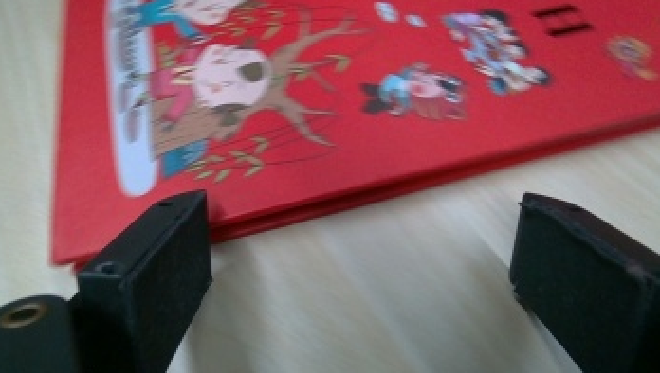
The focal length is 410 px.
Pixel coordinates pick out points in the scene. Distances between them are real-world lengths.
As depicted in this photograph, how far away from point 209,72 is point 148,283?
6.6 cm

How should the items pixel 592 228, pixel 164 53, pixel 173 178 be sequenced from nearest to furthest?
pixel 592 228, pixel 173 178, pixel 164 53

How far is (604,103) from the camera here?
106 mm

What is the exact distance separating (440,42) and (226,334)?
0.096 meters

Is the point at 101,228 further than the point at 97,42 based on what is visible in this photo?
No

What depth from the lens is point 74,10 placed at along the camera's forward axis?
132 millimetres

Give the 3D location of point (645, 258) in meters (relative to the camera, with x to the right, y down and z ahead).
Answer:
(0.047, 0.011, 0.062)

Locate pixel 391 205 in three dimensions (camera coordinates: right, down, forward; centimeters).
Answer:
(1.7, 0.5, 11.3)

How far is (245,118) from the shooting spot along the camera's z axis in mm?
101

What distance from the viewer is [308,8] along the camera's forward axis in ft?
0.413

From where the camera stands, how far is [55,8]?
0.151 meters

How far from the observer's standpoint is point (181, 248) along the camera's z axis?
7.2 cm

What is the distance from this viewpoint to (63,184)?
93 millimetres

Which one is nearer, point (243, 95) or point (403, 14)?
point (243, 95)

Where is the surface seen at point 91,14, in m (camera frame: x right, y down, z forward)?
(-0.077, -0.056, 0.130)

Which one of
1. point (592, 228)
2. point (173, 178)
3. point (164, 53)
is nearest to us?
point (592, 228)

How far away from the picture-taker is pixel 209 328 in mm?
97

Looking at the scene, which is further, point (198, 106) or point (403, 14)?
point (403, 14)

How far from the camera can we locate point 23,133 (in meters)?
0.123

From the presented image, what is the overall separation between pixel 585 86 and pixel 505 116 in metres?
0.026

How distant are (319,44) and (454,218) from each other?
61 millimetres

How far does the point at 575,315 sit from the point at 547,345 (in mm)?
30

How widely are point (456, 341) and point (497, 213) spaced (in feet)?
0.121
